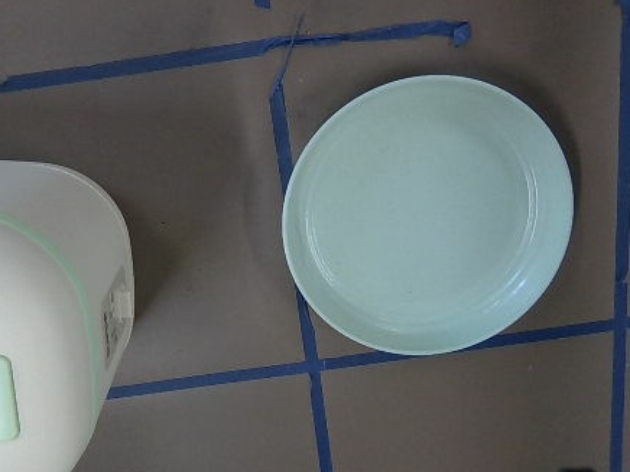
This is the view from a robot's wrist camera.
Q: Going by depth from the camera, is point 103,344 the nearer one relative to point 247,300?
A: yep
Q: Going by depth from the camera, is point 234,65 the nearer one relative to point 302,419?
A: yep
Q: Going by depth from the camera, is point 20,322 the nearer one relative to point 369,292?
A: yep
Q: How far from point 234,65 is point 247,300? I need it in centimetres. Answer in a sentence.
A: Between point 247,300 and point 234,65, the distance is 17.0 cm.
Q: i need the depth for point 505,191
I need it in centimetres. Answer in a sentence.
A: Along the camera's viewing axis, point 505,191 is 47.0 cm out.
